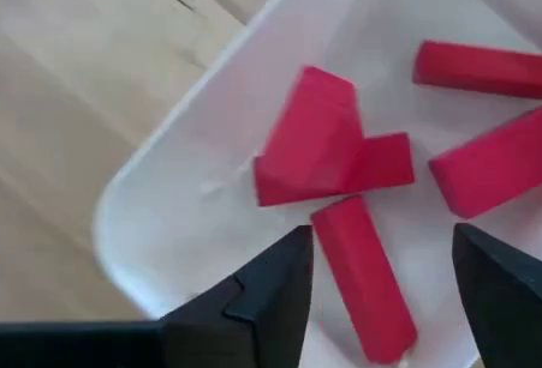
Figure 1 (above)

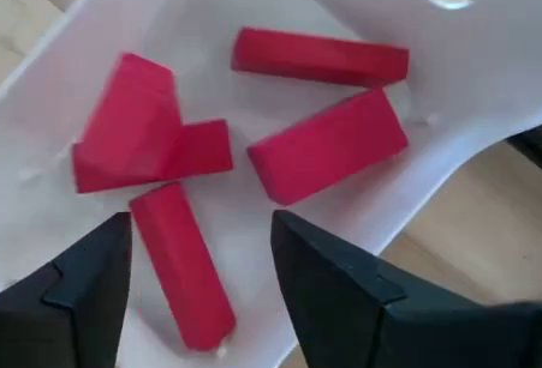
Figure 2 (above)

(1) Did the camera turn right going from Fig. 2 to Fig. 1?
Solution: no
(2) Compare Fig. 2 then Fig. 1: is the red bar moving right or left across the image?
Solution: right
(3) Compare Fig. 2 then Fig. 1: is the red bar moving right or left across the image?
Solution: right
